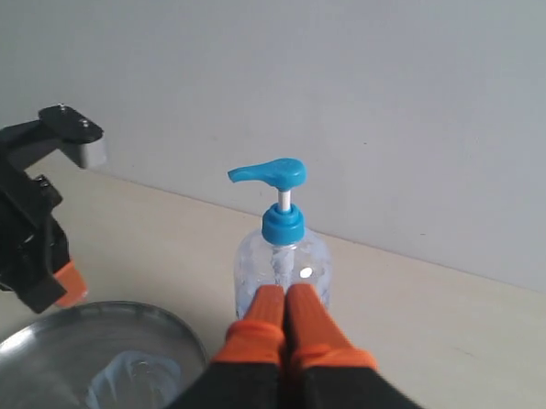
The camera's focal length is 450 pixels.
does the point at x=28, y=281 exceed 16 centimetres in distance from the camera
yep
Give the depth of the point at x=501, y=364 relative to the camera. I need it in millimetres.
510 millimetres
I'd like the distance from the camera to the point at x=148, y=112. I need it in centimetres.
75.0 centimetres
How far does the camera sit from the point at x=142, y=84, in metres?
0.723 metres
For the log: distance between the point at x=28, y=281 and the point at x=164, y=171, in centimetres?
50.6 centimetres
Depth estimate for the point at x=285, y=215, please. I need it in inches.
14.6 inches
